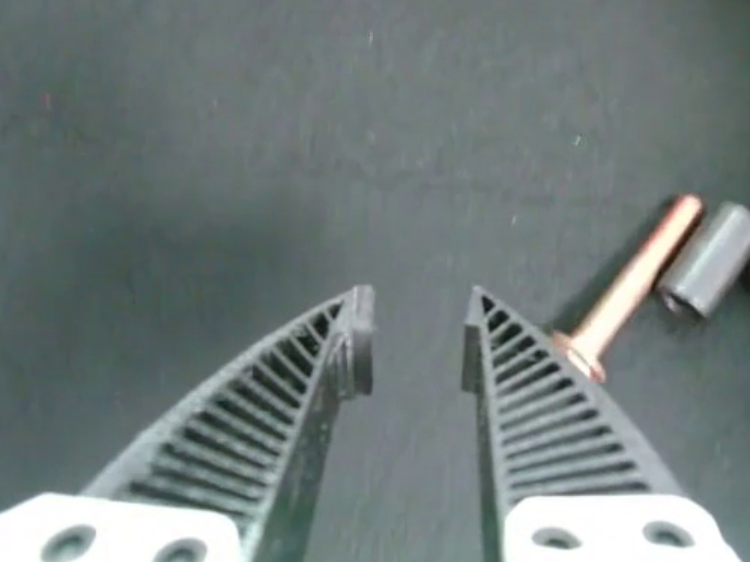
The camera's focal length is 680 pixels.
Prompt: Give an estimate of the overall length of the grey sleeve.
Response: Approx. 3.6 cm

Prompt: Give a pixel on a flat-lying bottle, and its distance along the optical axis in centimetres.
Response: I can't find the flat-lying bottle in this picture.

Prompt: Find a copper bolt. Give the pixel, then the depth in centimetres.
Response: <633, 283>, 20.9 cm

